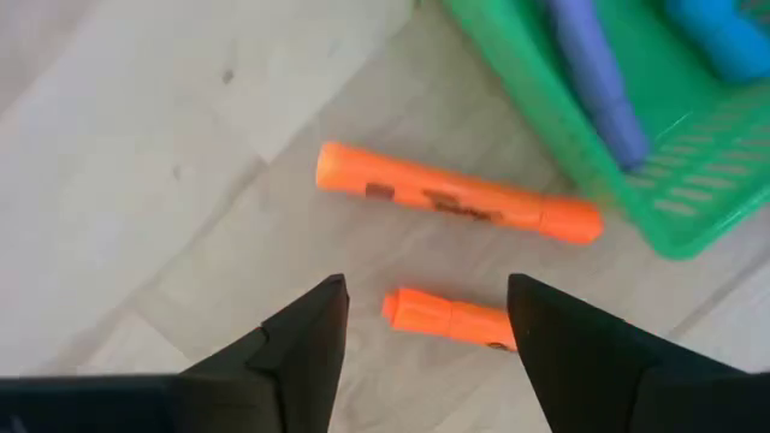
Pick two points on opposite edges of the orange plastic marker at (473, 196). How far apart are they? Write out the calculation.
Actual size ≈ 11.8 cm
Opposite edges: (317, 163), (602, 224)
Size in the image = √((602 - 317)² + (224 - 163)²) = 291 px
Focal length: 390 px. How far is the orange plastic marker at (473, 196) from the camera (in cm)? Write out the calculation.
Depth = focal length · actual size / size in the image = 390 · 11.8 / 291 = 15.8 cm
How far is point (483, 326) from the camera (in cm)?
16.7
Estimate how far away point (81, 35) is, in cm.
16.0
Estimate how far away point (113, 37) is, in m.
0.161
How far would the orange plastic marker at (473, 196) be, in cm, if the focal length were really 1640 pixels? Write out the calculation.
Depth = focal length · actual size / size in the image = 1640 · 11.8 / 291 = 66.5 cm
